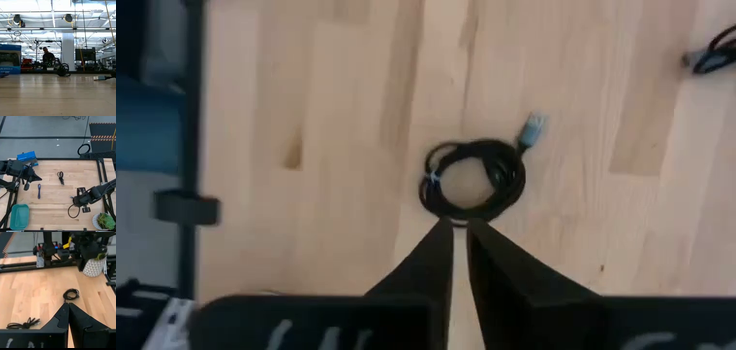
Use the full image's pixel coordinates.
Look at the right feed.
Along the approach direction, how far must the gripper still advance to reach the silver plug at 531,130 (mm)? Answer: 166 mm
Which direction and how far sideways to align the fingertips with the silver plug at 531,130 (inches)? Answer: right 3.1 in
